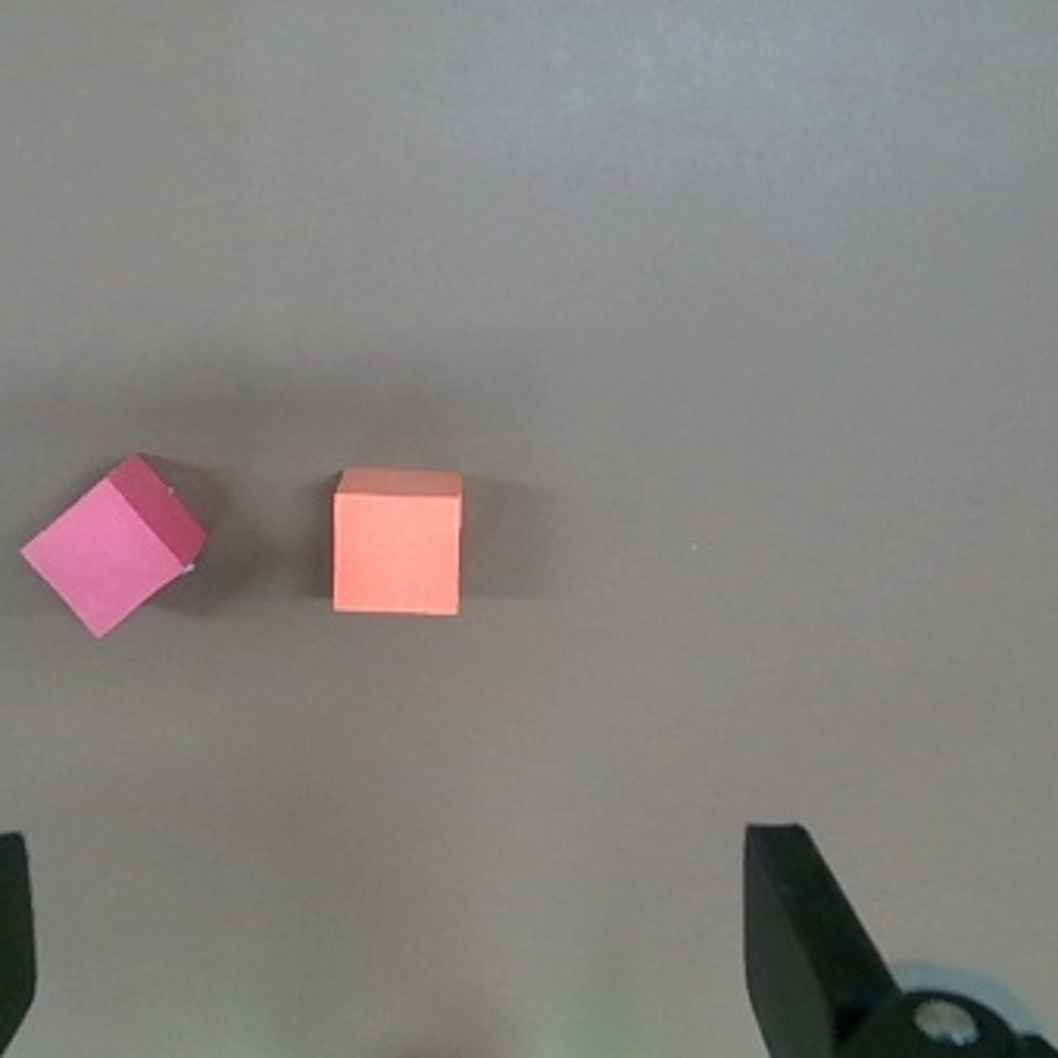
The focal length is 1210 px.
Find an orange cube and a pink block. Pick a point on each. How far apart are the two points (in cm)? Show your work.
Orange cube: at (394, 513), depth ≈ 58.8 cm
Pink block: at (126, 538), depth ≈ 58.8 cm
Gap across the image ≈ 13.1 cm
Depth gap = 58.8 − 58.8 = 0.0 cm
Distance = √(gap across the image² + depth gap²) = √(13.1² + 0.0²) = 13.1 cm
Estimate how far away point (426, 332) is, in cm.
63.1
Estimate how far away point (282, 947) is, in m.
0.69
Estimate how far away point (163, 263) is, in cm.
62.4
